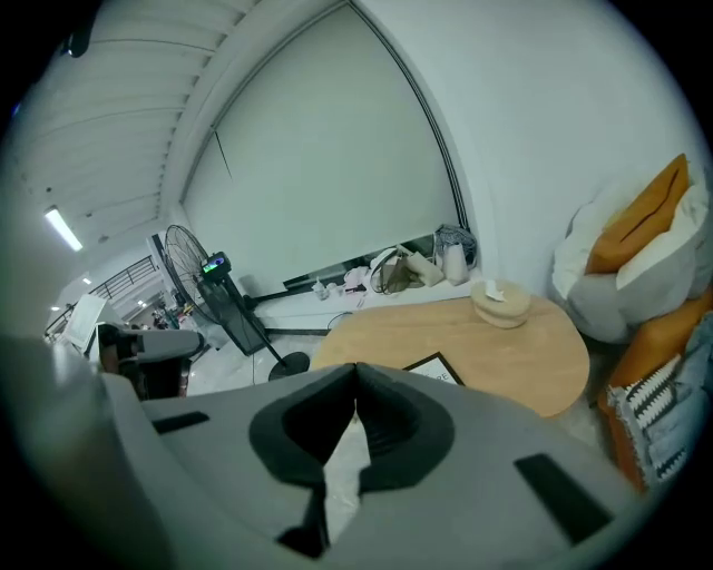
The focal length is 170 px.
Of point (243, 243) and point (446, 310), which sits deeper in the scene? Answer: Point (243, 243)
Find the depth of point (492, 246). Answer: 67.6cm
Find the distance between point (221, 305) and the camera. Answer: 154.1cm
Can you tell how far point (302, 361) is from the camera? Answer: 129.1cm
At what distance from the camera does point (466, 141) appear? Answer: 51.6cm
